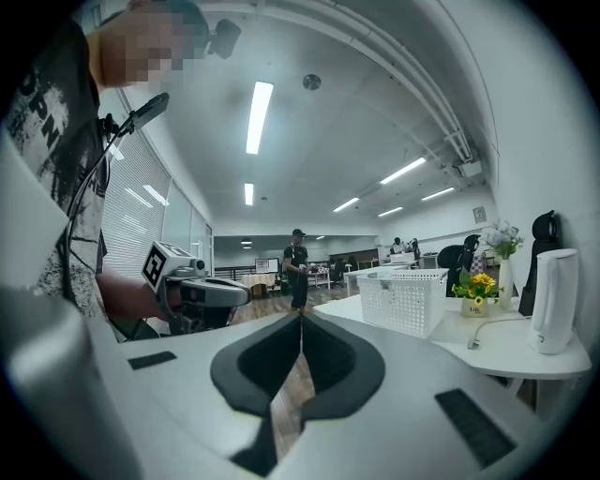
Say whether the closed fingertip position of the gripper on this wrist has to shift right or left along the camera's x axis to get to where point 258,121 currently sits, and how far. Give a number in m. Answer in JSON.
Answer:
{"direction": "left", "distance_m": 0.568}

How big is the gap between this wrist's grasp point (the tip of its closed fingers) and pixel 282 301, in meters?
4.077

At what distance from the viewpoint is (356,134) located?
8.621ft

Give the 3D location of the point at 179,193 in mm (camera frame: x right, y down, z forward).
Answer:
(-2130, -851, 1949)

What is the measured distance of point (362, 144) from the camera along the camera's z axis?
2.927 m

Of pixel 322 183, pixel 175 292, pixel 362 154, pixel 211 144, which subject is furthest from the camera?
pixel 322 183

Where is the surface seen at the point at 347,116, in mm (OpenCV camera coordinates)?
(893, -2476, 2184)

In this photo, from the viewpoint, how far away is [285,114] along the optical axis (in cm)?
212.3

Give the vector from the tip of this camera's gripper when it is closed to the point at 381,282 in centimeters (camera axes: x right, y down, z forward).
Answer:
(32.6, 11.0, 41.3)

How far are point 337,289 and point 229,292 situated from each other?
5.133 meters

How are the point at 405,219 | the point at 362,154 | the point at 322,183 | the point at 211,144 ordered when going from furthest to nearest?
the point at 405,219 → the point at 322,183 → the point at 362,154 → the point at 211,144

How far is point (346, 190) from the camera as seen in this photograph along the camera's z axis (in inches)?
205.28

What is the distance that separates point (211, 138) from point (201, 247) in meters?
2.597

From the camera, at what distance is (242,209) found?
502.8cm

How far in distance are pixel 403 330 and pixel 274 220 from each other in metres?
5.384

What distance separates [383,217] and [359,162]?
3.463 m

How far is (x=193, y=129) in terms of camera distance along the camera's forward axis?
6.391 feet

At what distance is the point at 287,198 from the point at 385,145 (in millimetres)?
3813

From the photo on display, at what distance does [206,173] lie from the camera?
331.5 centimetres

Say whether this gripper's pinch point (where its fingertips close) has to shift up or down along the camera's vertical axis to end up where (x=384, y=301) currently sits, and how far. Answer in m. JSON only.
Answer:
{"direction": "down", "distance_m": 0.185}

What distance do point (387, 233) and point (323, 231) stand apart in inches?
117.68

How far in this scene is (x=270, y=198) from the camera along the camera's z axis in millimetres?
5285

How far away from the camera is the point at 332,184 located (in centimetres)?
474.6

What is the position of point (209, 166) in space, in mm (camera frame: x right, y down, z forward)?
(-2419, -1993, 3076)

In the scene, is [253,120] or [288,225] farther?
[288,225]

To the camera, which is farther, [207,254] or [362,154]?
[207,254]
